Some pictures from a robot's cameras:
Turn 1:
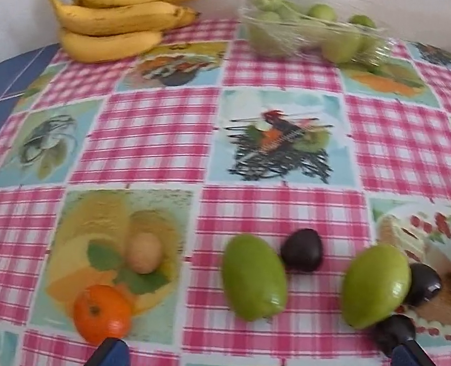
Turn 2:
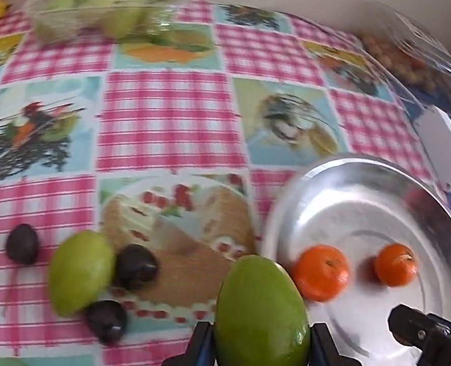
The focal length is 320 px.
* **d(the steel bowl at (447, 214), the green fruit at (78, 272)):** 31.3 cm
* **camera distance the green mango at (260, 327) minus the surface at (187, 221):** -12.6 cm
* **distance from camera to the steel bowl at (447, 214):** 25.1 cm
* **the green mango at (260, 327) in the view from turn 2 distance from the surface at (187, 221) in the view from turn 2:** 13.3 cm
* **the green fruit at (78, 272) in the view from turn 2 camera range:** 15.5 cm
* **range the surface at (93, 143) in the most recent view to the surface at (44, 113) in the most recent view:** 6.5 cm
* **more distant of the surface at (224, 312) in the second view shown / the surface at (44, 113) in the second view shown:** The surface at (44, 113) in the second view shown
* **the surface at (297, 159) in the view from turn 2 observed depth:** 27.9 cm
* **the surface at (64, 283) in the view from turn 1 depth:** 19.6 cm
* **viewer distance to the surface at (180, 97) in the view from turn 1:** 30.6 cm
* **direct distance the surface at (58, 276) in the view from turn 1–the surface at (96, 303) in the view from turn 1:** 6.6 cm
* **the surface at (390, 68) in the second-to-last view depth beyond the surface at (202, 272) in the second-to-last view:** 14.3 cm
